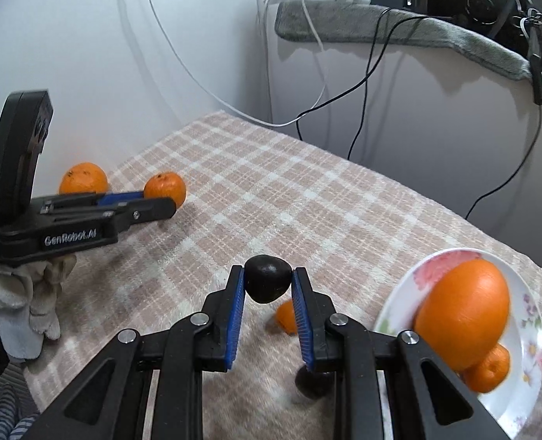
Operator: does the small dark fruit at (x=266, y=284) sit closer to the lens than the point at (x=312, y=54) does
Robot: Yes.
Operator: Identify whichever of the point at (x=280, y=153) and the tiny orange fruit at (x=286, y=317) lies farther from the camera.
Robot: The point at (x=280, y=153).
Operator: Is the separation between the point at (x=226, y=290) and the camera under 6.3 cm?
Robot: No.
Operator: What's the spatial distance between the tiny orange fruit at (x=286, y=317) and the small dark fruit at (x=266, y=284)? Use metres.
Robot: 0.048 m.
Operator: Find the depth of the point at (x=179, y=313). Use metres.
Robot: 0.164 m.
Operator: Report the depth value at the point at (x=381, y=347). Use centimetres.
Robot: 6.8 cm.
